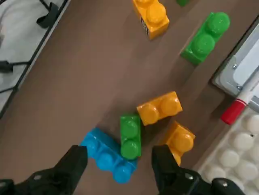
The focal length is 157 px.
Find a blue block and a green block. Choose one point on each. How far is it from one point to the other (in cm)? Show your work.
Blue block: pixel (106, 154), depth ≈ 23.2 cm
Green block: pixel (130, 136), depth ≈ 22.4 cm
Gap across the image ≈ 4.7 cm
Depth gap = 23.2 − 22.4 = 0.8 cm
Straight-line distance = √(gap across the image² + depth gap²) = √(4.7² + 0.8²) = 4.8 cm
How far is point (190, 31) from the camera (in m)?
0.256
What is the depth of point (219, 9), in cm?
24.8
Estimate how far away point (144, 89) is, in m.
0.272
